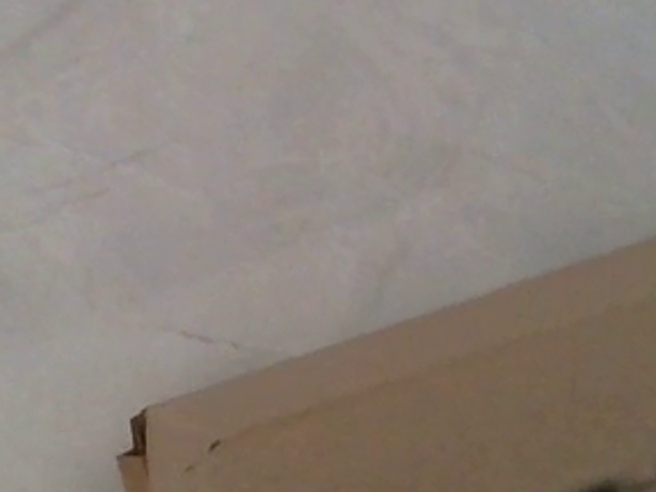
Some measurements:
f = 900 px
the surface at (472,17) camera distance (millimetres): 310
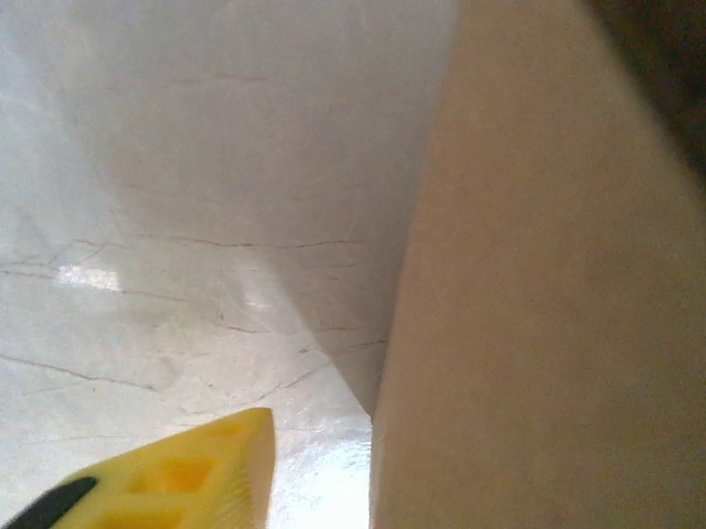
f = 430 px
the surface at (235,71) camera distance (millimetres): 80
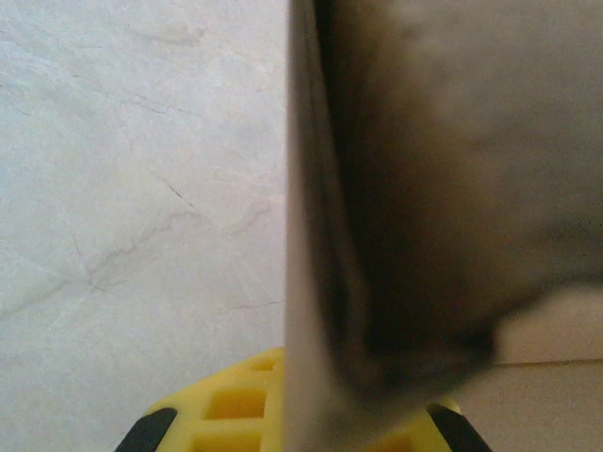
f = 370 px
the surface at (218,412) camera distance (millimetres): 67
